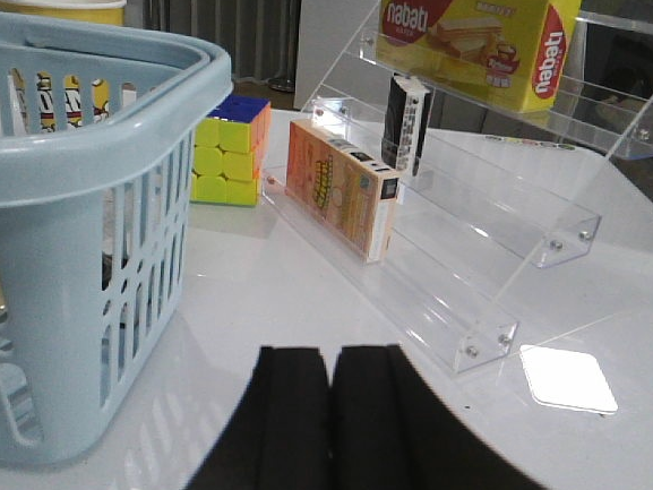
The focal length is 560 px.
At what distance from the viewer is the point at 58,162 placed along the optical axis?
179 millimetres

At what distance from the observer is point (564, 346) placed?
423 millimetres

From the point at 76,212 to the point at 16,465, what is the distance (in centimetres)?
16.2

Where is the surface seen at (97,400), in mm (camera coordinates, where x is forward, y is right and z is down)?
(275, -112, 76)

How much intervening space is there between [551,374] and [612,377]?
4.5cm

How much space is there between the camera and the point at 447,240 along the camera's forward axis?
555mm

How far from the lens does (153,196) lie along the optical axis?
0.915 ft

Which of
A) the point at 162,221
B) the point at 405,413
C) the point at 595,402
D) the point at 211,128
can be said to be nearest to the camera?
the point at 405,413

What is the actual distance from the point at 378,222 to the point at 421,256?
73 millimetres

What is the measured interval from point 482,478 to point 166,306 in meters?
0.32

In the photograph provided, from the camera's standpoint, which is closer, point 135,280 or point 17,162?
point 17,162

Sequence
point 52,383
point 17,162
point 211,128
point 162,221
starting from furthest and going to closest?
point 211,128
point 162,221
point 52,383
point 17,162

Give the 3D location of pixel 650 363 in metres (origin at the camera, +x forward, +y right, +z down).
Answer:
(0.416, 0.237, 0.087)

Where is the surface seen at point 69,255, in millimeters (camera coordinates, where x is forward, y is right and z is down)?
(212, -98, 4)

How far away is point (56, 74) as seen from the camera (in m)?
0.36

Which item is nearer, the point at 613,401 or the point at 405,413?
the point at 405,413

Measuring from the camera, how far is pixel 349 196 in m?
0.49

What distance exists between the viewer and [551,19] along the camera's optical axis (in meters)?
0.40

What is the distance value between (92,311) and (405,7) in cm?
40.8

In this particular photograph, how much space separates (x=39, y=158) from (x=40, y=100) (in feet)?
0.77

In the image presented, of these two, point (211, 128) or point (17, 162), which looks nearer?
point (17, 162)

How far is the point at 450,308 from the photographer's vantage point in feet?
1.48

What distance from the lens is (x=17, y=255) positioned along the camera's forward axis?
202 mm
